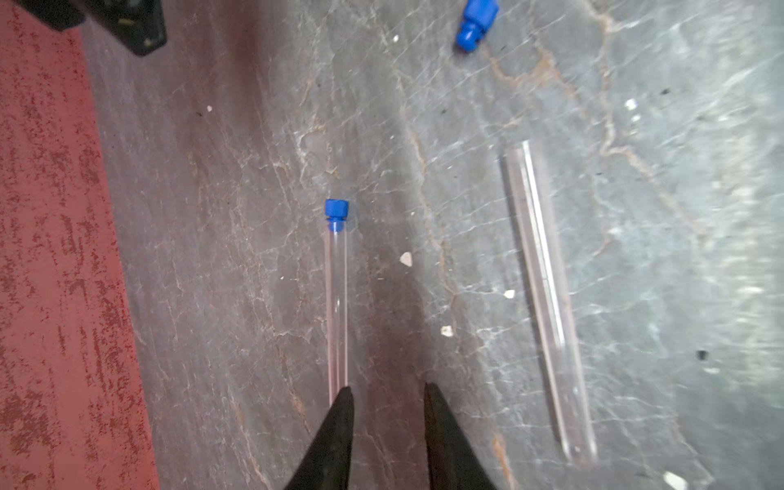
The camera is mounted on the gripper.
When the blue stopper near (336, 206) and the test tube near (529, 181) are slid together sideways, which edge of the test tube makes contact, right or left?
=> left
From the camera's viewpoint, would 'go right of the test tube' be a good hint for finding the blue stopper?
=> no
